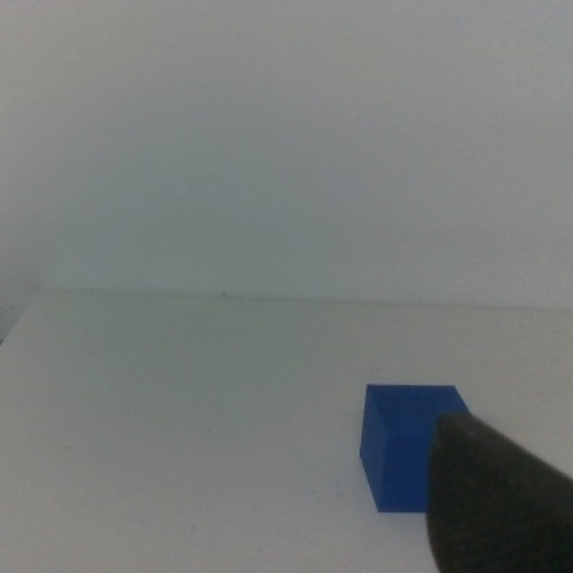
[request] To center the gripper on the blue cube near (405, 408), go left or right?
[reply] right
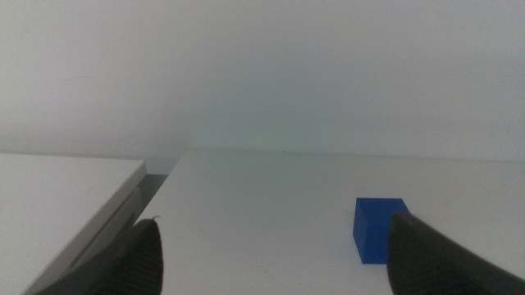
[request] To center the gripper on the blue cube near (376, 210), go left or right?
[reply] right
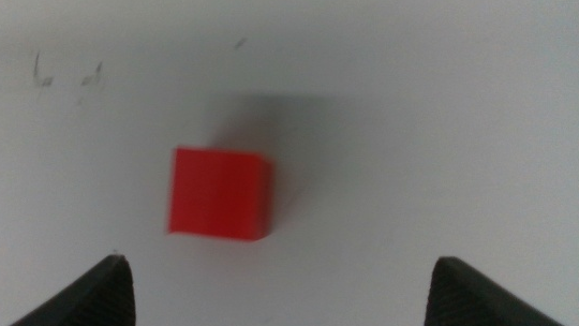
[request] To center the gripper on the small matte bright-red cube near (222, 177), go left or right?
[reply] left
